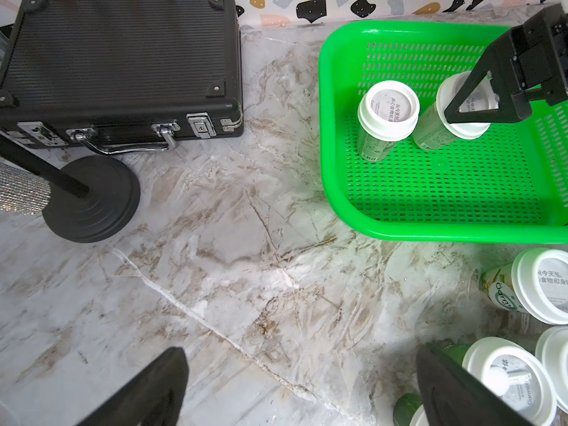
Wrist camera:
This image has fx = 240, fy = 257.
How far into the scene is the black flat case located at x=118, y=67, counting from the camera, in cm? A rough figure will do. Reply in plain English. I'd say 33cm.
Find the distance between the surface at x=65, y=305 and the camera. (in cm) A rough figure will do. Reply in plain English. Around 29cm.
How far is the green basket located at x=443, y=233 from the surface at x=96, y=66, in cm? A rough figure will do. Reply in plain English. It's about 45cm.
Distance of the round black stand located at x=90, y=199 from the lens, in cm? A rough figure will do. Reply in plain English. Looks like 32cm.
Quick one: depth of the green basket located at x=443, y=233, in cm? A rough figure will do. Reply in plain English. Looks like 21cm.
